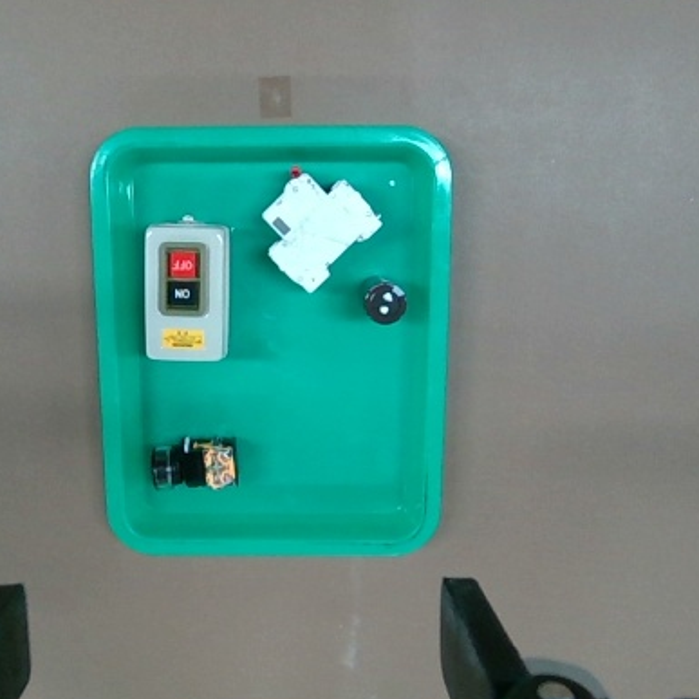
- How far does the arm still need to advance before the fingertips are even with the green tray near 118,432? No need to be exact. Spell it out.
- thirty-seven centimetres
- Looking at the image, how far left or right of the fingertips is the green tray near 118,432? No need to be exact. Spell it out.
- twelve centimetres to the left
